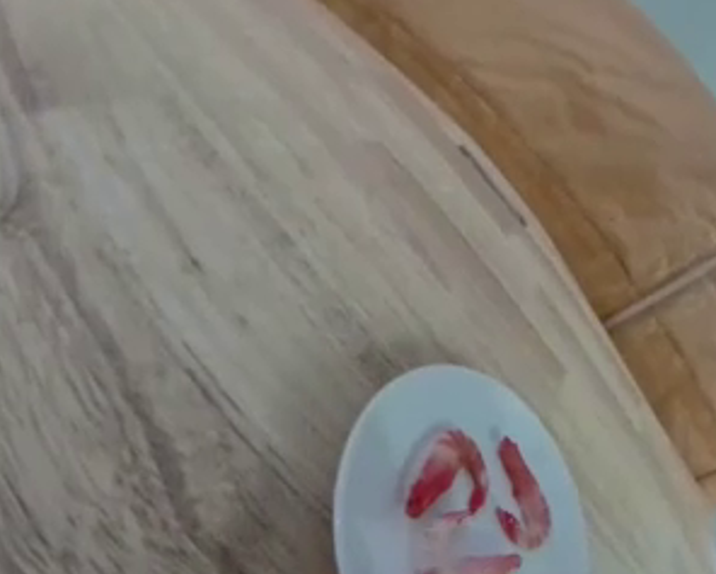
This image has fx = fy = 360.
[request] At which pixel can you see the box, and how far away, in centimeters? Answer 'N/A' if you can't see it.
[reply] N/A
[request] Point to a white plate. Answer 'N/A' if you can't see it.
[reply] column 380, row 521
